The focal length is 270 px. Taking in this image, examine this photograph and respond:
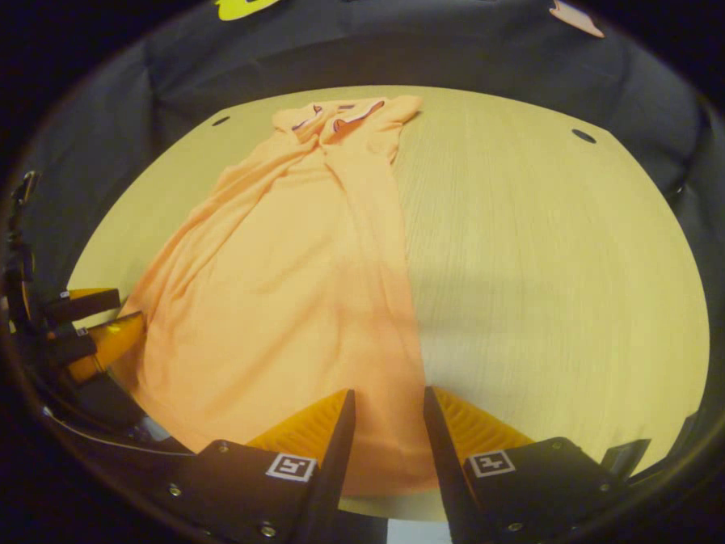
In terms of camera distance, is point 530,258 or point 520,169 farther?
point 520,169

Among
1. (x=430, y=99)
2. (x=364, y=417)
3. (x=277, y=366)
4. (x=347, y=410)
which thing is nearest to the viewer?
(x=347, y=410)

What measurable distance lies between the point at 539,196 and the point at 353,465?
1.036 feet

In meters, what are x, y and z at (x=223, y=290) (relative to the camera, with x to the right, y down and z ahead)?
(-0.121, 0.017, 0.202)

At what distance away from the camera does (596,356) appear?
0.415ft

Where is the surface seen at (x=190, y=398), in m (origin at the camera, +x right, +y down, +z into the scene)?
(-0.145, 0.113, 0.152)

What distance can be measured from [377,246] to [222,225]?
0.546ft

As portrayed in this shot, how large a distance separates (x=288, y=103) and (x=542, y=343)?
2.268 ft

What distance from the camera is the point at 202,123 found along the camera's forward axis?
56.8 cm

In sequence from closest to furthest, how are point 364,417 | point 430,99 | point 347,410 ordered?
point 347,410 → point 364,417 → point 430,99

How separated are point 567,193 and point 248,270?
1.130 ft

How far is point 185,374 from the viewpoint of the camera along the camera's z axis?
0.536 ft

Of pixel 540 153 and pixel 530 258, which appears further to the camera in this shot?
pixel 540 153

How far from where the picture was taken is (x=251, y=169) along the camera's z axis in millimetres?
273

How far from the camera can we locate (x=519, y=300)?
0.540ft

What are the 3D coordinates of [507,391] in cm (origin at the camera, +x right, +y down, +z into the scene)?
(9.4, 8.9, 13.3)

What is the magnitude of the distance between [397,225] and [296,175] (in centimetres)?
14.7

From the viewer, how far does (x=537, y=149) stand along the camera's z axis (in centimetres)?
26.5

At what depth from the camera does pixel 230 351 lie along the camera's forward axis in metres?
0.171

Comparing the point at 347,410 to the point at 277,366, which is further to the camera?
the point at 277,366

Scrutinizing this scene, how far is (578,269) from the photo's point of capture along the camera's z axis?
167 millimetres

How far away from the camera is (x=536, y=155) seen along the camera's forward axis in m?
0.256

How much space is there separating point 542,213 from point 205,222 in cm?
34.9
